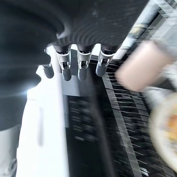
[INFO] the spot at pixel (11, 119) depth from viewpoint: 0.07 metres.
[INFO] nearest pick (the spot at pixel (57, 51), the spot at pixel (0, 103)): The spot at pixel (0, 103).
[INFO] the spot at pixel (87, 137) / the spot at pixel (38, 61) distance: 0.31 metres.
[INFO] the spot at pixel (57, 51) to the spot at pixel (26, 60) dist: 0.08 metres.
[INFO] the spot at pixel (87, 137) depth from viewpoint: 0.32 metres.
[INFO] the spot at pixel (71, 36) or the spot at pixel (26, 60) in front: The spot at pixel (26, 60).
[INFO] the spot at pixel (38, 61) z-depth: 0.06 metres.
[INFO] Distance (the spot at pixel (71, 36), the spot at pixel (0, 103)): 0.06 metres.
